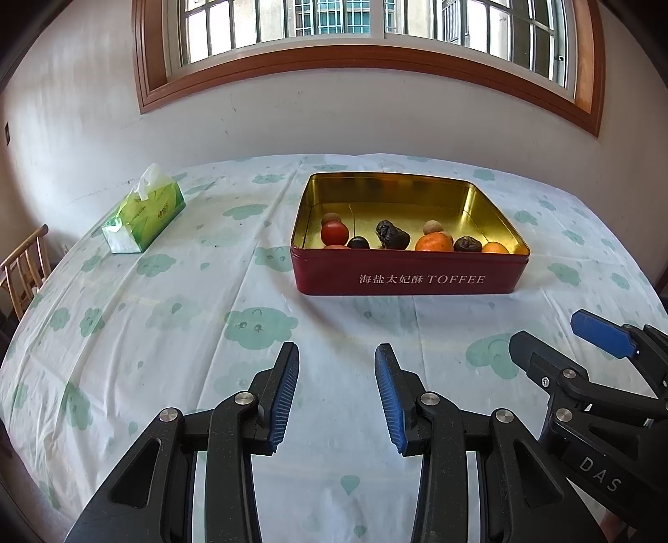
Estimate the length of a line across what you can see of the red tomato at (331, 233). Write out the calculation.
Actual span ~ 3.0 cm
Endpoints: (320, 233), (348, 233)
Apparent span = 348 - 320 = 28 px
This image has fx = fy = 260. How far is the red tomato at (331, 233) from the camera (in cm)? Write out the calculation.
Depth = focal length * actual span / apparent span = 260 * 3.0 / 28 = 27.9 cm
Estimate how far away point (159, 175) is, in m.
0.313
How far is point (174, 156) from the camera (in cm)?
66.9
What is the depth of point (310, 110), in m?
0.572
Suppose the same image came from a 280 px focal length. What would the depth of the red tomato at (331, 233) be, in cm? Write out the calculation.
Depth = focal length * actual span / apparent span = 280 * 3.0 / 28 = 30.0 cm
